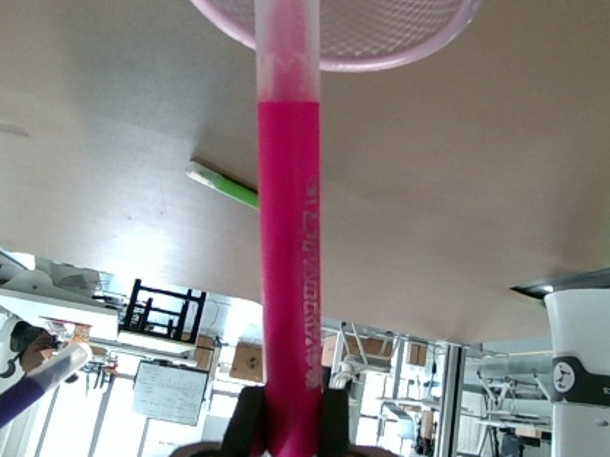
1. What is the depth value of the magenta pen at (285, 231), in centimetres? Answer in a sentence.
The magenta pen at (285, 231) sits about 13.8 centimeters away.
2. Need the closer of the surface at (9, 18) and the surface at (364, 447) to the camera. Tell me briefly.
The surface at (364, 447), it seems.
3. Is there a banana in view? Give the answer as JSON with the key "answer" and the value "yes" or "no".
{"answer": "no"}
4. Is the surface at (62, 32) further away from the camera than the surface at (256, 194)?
no
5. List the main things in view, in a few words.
Markers, mesh basket, table, whiteboard, cardboard boxes, white robot part
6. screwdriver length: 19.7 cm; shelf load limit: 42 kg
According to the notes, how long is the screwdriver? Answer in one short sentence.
The screwdriver is 19.7 cm long.
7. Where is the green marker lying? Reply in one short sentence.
It is lying on the table top.
